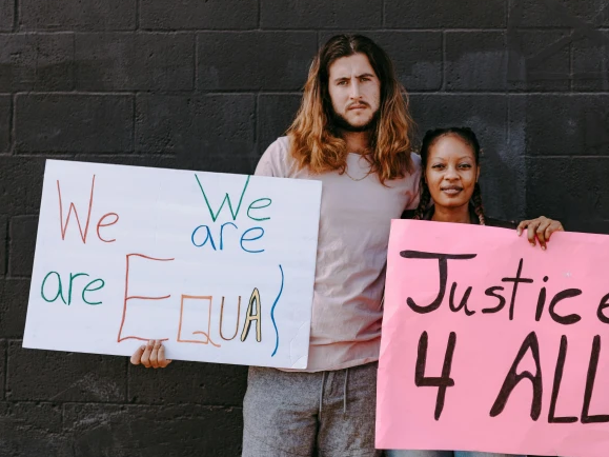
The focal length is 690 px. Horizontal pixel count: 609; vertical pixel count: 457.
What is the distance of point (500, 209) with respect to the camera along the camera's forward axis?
274 centimetres

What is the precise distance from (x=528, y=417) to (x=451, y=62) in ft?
4.70

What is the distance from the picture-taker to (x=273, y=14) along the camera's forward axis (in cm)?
280

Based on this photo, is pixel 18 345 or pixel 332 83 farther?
pixel 18 345

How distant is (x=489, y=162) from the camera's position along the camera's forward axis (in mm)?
2743

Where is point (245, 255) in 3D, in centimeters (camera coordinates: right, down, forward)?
(-19, 8, 220)

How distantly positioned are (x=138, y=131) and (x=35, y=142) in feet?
1.41

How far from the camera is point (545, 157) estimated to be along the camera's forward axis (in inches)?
107

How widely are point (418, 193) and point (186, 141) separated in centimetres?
107

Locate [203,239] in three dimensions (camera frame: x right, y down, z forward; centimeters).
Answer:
(-32, 4, 222)

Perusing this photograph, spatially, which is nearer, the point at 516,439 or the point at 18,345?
the point at 516,439

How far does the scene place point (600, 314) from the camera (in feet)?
6.52

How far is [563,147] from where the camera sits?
2722 mm

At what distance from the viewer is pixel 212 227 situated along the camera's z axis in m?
2.22

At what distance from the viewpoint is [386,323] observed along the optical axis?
2007 mm

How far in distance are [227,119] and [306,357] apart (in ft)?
3.74

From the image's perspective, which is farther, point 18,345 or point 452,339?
point 18,345

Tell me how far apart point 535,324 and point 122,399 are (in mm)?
1699

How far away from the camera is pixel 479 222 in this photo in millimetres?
2133

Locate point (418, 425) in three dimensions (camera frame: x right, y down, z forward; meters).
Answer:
(0.33, 0.57, 1.99)

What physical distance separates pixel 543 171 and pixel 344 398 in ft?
4.18
